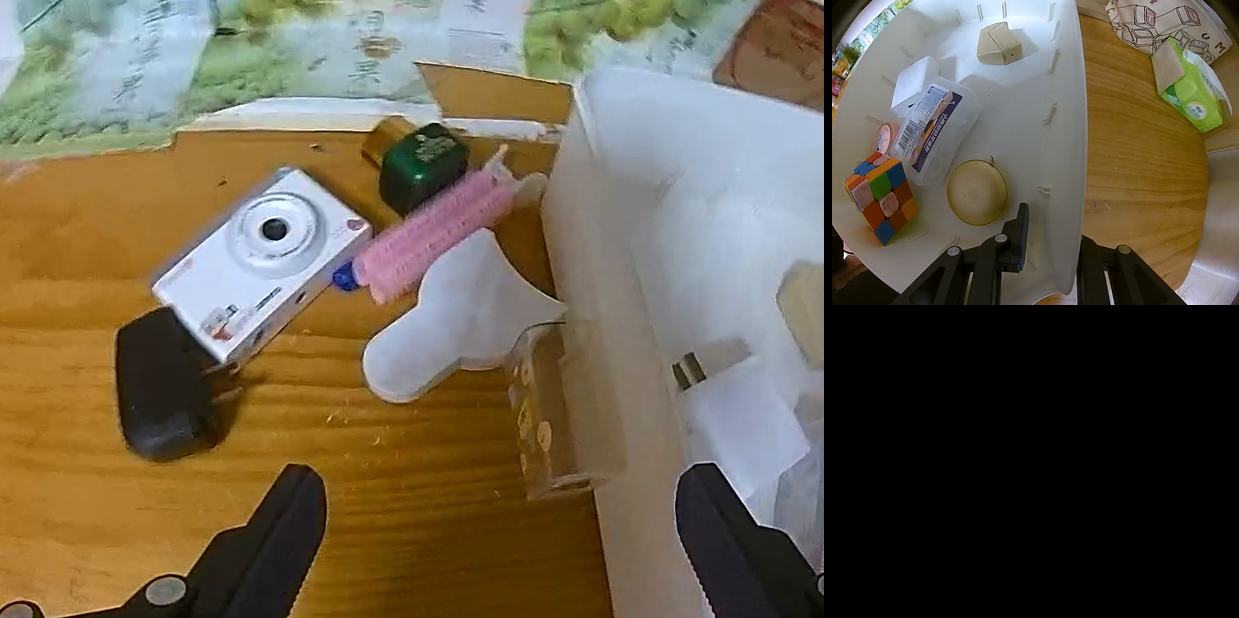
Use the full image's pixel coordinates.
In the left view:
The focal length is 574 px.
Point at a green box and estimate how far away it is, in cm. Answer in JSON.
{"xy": [424, 166], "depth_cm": 24.8}
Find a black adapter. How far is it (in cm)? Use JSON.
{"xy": [159, 385], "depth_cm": 19.2}
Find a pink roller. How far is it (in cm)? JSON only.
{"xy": [437, 237], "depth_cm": 25.1}
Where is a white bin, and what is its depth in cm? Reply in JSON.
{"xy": [591, 222], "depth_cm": 21.8}
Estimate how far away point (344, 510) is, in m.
0.211
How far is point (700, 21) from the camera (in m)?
0.350
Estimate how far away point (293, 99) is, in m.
0.293
